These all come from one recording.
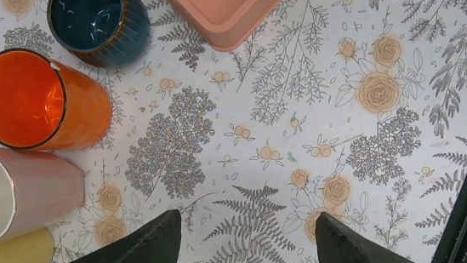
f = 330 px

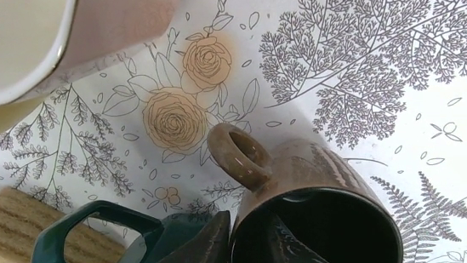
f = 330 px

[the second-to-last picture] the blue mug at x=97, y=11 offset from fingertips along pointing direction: 27.5 cm
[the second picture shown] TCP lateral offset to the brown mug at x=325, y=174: Right 3.0 cm
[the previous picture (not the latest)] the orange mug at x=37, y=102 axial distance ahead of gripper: 20.6 cm
